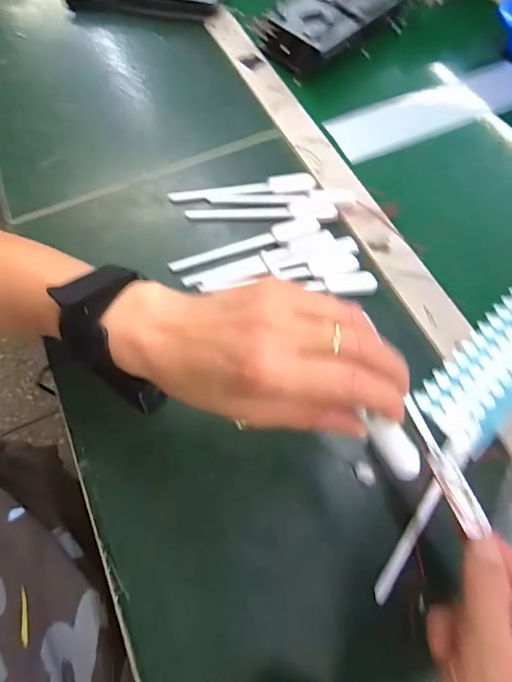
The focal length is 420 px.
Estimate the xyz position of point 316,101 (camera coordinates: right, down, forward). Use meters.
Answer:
(0.081, -0.322, 0.525)

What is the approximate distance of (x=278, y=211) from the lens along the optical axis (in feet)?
1.33

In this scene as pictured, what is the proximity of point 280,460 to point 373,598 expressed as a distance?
0.11m

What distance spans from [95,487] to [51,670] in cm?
11.4

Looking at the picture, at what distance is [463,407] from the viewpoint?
34.9 cm

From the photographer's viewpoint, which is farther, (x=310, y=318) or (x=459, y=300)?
(x=459, y=300)

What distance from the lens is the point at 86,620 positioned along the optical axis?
35.4 centimetres

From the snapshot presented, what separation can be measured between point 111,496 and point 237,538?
0.322 feet

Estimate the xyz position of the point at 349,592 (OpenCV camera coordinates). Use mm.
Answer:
(63, 165, 311)

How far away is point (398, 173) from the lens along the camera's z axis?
0.43 metres

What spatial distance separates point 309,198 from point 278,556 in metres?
0.31

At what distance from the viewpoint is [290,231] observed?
39.8 cm

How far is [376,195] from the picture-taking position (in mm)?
418

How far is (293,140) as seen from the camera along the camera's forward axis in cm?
44.5

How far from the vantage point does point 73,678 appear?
0.32m

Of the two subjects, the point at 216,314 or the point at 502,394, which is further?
the point at 502,394

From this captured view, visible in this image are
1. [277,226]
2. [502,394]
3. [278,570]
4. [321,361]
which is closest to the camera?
[321,361]

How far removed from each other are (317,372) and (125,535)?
21.4 cm

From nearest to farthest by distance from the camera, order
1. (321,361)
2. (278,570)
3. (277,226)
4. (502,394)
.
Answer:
1. (321,361)
2. (278,570)
3. (502,394)
4. (277,226)

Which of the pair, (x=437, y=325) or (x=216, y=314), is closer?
(x=216, y=314)

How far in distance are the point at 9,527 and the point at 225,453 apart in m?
0.16

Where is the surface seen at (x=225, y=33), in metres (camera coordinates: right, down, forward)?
(-0.039, -0.400, 0.500)

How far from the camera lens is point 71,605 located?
34.9 cm
